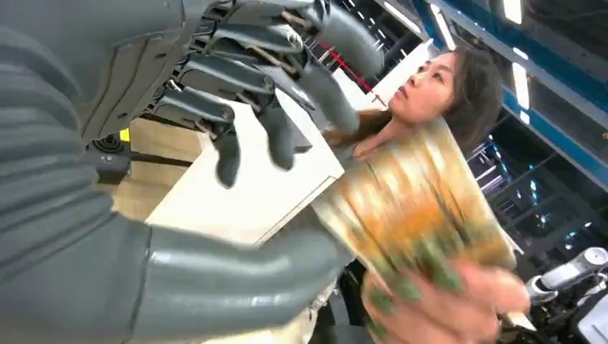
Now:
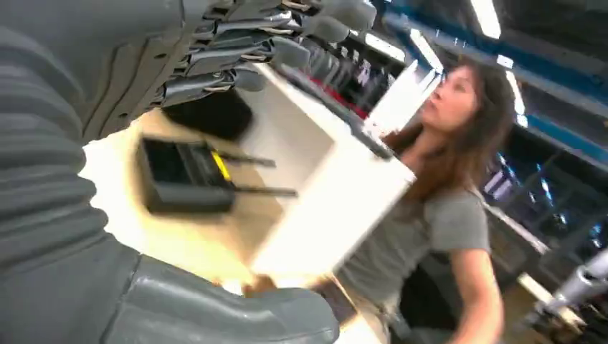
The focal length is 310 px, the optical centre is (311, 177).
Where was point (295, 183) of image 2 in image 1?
hidden
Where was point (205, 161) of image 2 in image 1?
hidden
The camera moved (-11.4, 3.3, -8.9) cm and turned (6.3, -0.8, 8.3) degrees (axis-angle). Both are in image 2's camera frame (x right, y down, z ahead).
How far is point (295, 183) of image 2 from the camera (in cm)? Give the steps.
Same point in image 1: hidden, so can't triangulate
Estimated depth ≈ 70.1 cm
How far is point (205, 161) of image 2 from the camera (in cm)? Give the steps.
Same point in image 1: hidden, so can't triangulate
Estimated depth ≈ 56.8 cm
